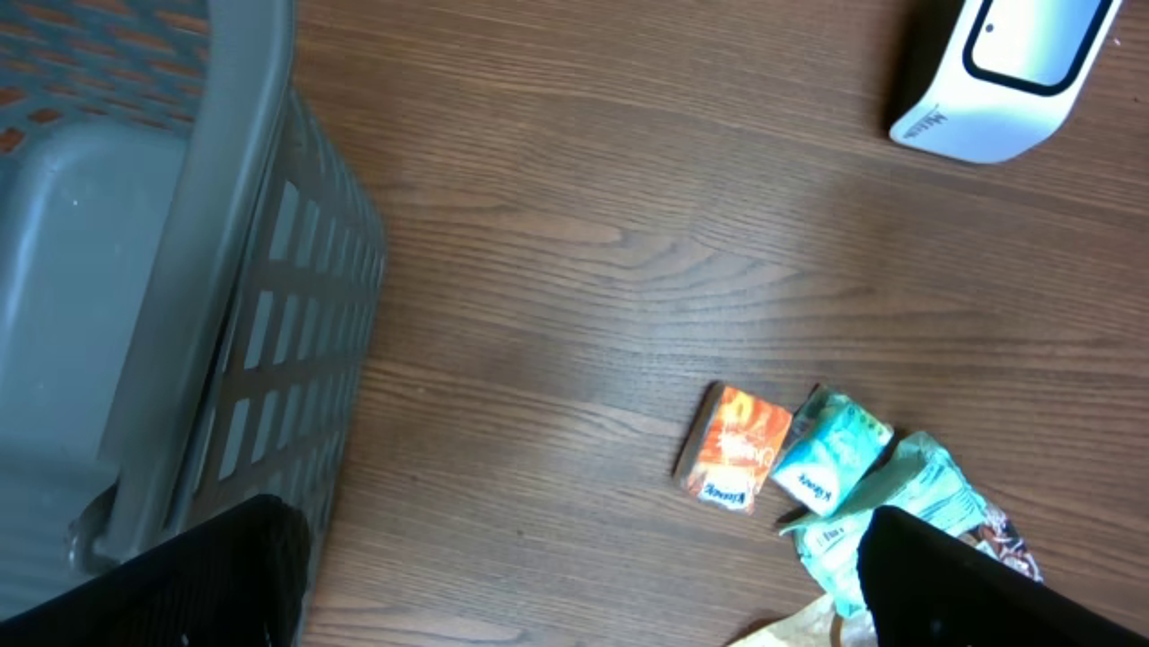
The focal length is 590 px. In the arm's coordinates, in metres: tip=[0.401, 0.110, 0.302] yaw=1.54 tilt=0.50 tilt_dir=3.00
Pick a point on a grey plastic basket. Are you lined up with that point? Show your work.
Grey plastic basket: at (192, 227)
Where the gripper would land: (547, 393)
Error right in the image ≈ -0.075 m
Error up in the image ≈ 0.054 m
Image right, in the arm's axes = (cos(yaw), sin(yaw)) = (cos(1.54), sin(1.54)) = (0.031, 1.000)
Image up, in the arm's axes = (-sin(yaw), cos(yaw)) = (-1.000, 0.031)
Move = error right × image right + error up × image up = -0.075 × (0.031, 1.000) + 0.054 × (-1.000, 0.031) = (-0.056, -0.073) m
New position = tip + move = (0.401, 0.110) + (-0.056, -0.073) = (0.345, 0.037) m
Distance to move = √((-0.056)² + (-0.073)²) = 0.092 m
Lined up (within 0.02 m)? 0.092 ≥ 0.02, so no
